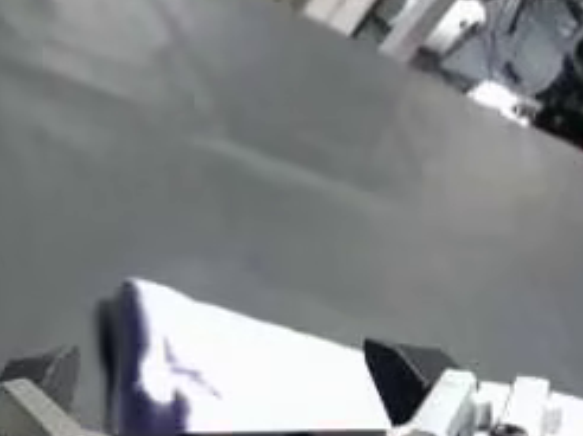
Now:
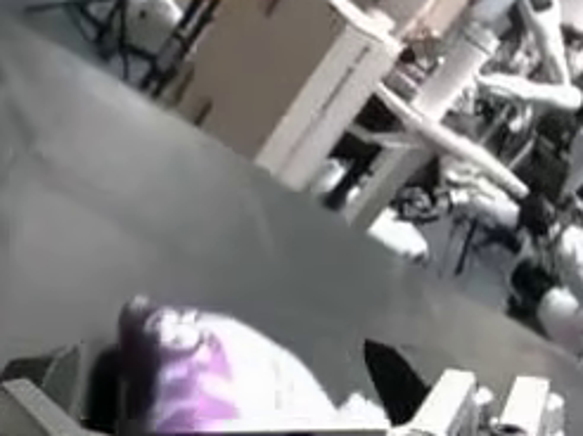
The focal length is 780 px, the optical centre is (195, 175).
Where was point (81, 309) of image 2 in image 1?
[304, 293]
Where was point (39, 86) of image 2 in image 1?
[196, 28]
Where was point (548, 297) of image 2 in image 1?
out of view
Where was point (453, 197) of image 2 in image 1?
out of view
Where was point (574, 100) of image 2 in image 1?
out of view
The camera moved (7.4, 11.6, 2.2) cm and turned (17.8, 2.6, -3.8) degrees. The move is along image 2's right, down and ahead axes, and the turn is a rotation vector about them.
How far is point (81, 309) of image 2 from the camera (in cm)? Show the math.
In image 1: (304, 293)
Lens distortion: small
With the camera's turn undone = (304, 293) rotated by (-17.8, -2.6, 3.8) degrees = (260, 567)
Parallax in y = 567 - 309 = 258 px
Pixels from centre = 567 - 175 = 392 px
Depth = (focal length · move down - pixels from centre · move ahead) / parallax = (780 · 11.6 - 392 · 2.2) / 258 = (9048 - 862.4) / 258 = 8185.6 / 258 = 31.7 cm
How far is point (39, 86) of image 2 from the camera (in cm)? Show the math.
In image 1: (196, 28)
Lens distortion: small
With the camera's turn undone = (196, 28) rotated by (-17.8, -2.6, 3.8) degrees = (162, 272)
Parallax in y = 272 - 86 = 186 px
Pixels from centre = 272 - 175 = 97 px
Depth = (focal length · move down - pixels from centre · move ahead) / parallax = (780 · 11.6 - 97 · 2.2) / 186 = (9048 - 213.4) / 186 = 8834.6 / 186 = 47.5 cm
